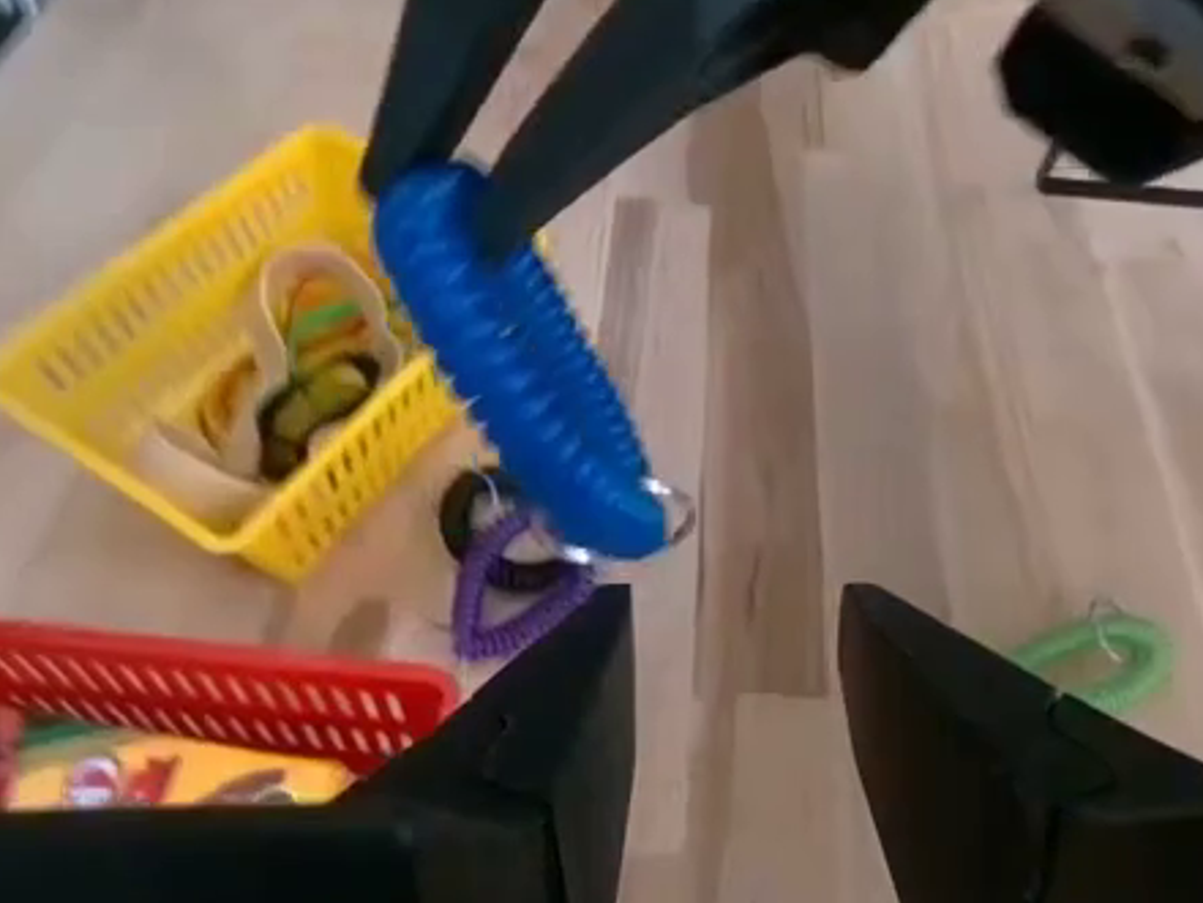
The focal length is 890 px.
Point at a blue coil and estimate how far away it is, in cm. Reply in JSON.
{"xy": [492, 315], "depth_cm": 9.9}
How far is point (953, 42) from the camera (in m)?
0.497
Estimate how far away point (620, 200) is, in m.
0.411
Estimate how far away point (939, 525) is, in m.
0.326
